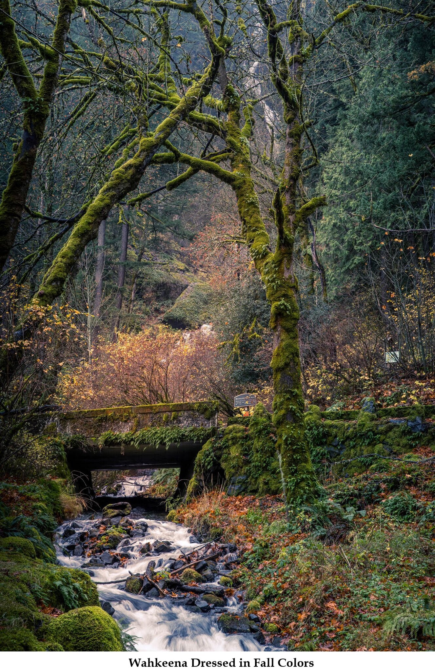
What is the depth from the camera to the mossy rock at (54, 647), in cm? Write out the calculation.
Edge pixels: (45, 648), (63, 648)
Physical size across the view: about 13.1 cm
Size in pixels = 63 - 45 = 18 px
Focal length: about 440 px
Depth = focal length * physical size / size in pixels = 440 * 13.1 / 18 = 320.2 cm
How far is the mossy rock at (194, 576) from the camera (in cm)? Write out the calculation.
Edge pixels: (180, 578), (204, 577)
Physical size across the view: about 32.2 cm
Size in pixels = sqrt((204 - 180)^2 + (578 - 577)^2) = 24 px
Depth = focal length * physical size / size in pixels = 440 * 32.2 / 24 = 590.3 cm
